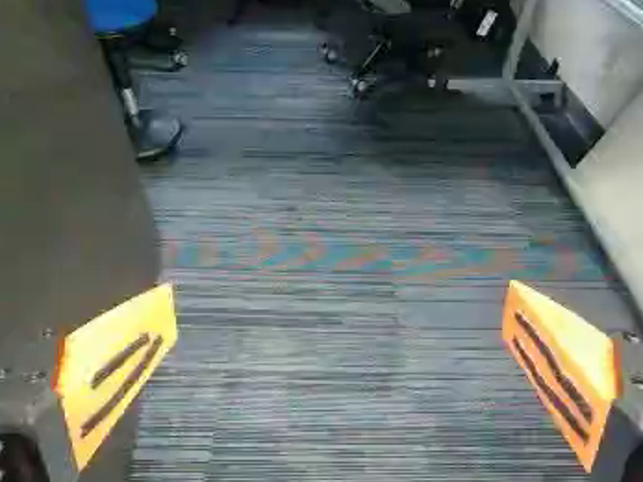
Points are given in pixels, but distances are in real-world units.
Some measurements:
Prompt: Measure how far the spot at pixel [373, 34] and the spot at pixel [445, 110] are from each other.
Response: 79 centimetres.

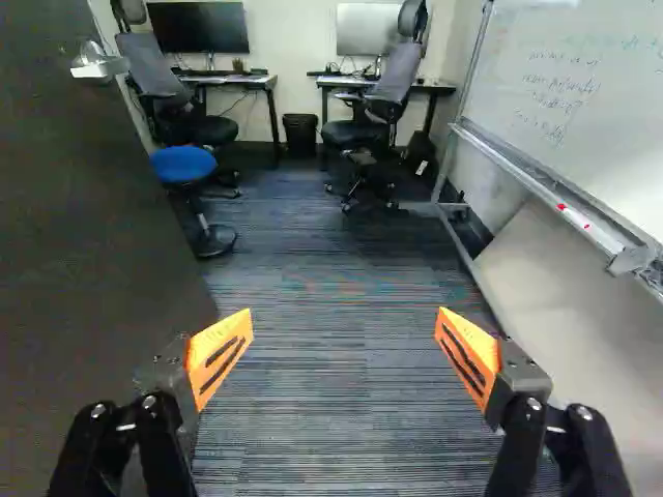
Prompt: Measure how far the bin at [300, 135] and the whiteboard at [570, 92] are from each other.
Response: 239 centimetres.

